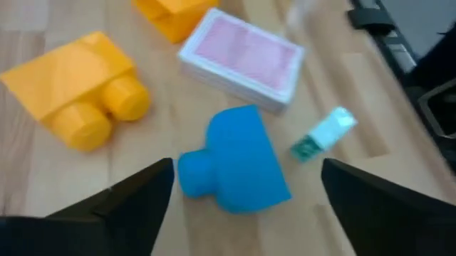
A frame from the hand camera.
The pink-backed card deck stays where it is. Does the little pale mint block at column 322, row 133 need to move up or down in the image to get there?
Up.

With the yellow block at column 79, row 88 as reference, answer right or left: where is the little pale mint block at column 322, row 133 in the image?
Right.

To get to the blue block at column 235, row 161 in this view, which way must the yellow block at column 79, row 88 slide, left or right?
Right.

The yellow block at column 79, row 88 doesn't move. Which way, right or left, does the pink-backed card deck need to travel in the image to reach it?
Left.

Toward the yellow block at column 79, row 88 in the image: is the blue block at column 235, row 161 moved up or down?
Up.

